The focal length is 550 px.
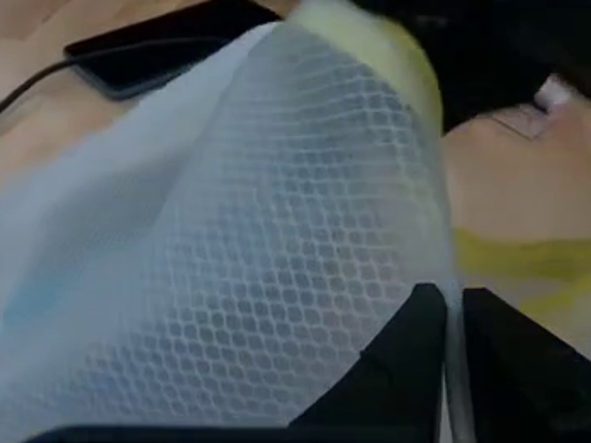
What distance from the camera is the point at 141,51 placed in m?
0.44

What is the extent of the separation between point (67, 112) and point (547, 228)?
32.5cm

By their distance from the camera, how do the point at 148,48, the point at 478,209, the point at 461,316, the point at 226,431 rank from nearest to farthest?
the point at 226,431 → the point at 461,316 → the point at 478,209 → the point at 148,48

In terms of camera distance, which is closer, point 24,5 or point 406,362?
point 406,362

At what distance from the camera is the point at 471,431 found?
0.09m

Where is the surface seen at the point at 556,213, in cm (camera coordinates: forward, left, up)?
(32.1, -16.2, 0.5)

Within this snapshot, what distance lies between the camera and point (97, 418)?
6.43 inches

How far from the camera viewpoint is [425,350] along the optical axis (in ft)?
0.24

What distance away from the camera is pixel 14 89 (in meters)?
0.42

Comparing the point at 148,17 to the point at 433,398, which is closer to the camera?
the point at 433,398

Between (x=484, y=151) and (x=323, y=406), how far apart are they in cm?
33.5

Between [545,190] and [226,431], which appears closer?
[226,431]

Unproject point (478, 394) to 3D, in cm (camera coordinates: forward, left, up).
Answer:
(8.0, -2.7, -2.6)

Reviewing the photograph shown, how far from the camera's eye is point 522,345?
7.0 cm

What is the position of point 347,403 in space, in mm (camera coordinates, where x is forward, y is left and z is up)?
(60, -6, -20)

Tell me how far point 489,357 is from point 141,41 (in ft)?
1.43

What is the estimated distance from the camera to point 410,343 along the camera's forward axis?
0.242 feet

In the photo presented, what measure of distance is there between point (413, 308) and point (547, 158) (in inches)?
12.49

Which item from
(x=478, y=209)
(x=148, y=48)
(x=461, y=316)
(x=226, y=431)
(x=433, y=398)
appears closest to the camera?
(x=226, y=431)

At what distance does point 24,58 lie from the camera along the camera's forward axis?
446mm

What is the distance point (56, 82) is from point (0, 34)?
3.60 inches

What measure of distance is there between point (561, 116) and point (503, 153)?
7.4cm

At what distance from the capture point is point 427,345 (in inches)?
2.88
